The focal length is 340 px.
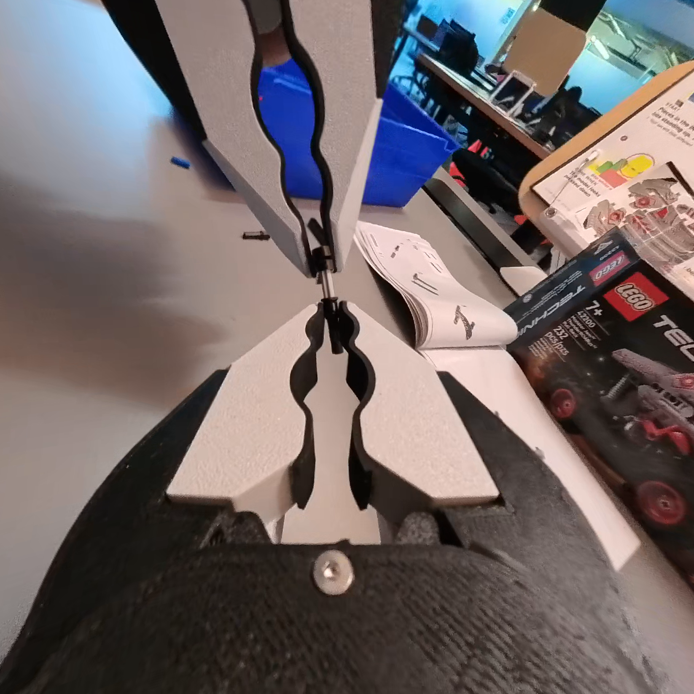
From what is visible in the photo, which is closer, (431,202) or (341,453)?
(341,453)

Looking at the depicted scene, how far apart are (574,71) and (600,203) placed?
253.39 inches

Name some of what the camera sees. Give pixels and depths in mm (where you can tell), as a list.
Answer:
- open instruction booklet (431, 281)
- loose blue pin (179, 162): 295 mm
- black Lego box (628, 369): 296 mm
- blue bin (400, 150): 379 mm
- white table (59, 325): 170 mm
- thin metal rod (327, 286): 140 mm

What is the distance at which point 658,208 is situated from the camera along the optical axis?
37.8cm

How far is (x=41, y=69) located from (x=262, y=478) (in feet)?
1.430

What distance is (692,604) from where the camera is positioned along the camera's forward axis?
27.7 centimetres

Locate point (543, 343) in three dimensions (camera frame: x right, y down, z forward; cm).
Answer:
(19.1, -0.4, 34.3)

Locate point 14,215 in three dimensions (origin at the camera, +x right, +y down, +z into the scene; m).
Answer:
(-0.200, -0.079, 0.192)

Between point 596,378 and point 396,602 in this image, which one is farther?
point 596,378

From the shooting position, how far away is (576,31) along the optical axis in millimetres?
1430

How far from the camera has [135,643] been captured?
43mm

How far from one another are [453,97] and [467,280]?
207.9cm

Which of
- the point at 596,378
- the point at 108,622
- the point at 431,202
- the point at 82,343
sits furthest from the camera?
the point at 431,202

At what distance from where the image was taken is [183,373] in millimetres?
187

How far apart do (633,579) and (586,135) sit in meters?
0.471

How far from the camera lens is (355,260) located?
1.135ft

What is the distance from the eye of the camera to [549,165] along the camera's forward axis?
1.449 feet

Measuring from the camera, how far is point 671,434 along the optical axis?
28.2 centimetres
